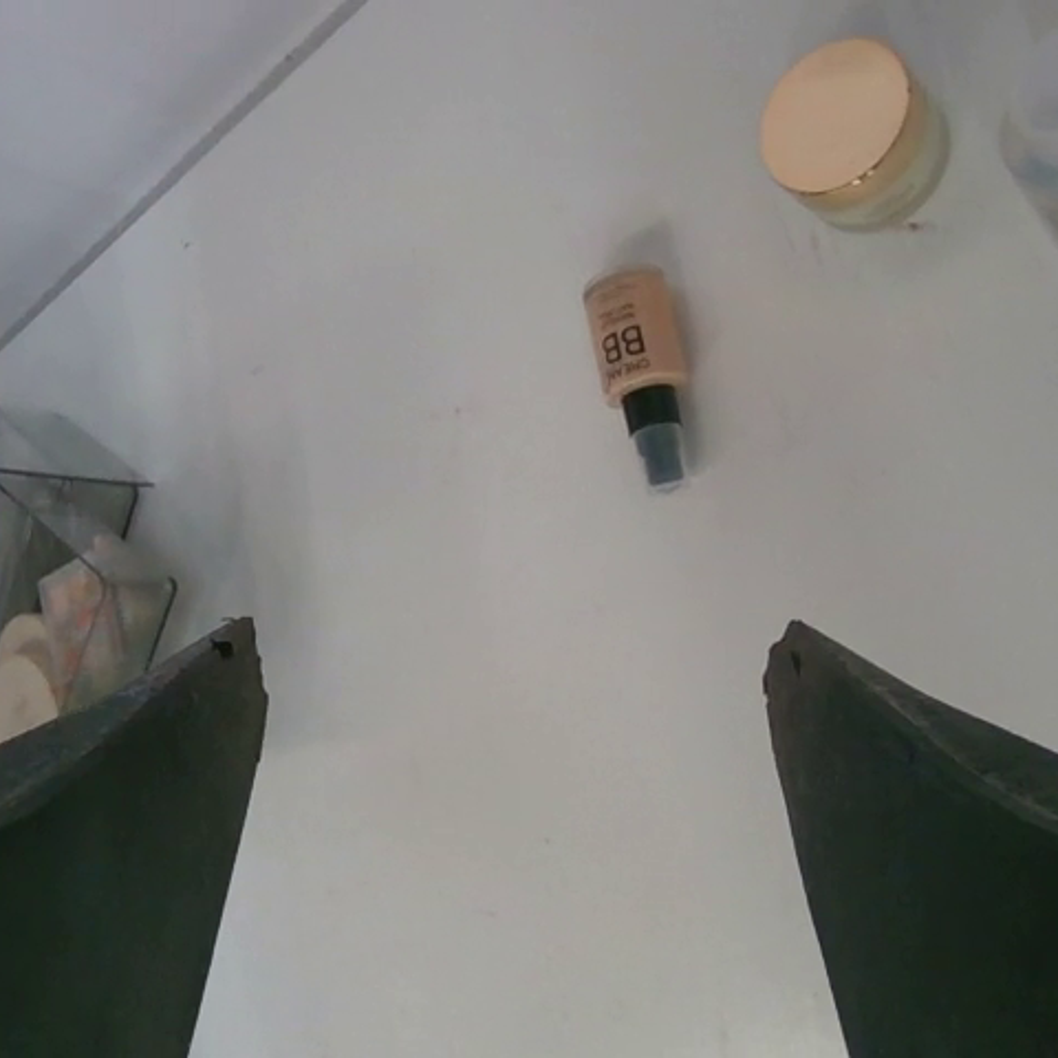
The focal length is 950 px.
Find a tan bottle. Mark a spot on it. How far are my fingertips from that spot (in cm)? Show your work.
Where the fingertips would meet: at (515, 638), depth ≈ 14.9 cm
Tan bottle: at (624, 298), depth ≈ 39.5 cm
Forward = object depth - fingertip depth = 39.5 - 14.9 = 24.6 cm
Right of the fingertips ≈ 4.3 cm
Down from the fingertips ≈ -11.3 cm
Total distance = sqrt(forward^2 + right^2 + down^2) = sqrt(24.6^2 + 4.3^2 + (-11.3)^2) = 27.4 cm
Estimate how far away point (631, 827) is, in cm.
41.6
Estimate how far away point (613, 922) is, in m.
0.42
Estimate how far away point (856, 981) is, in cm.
11.1
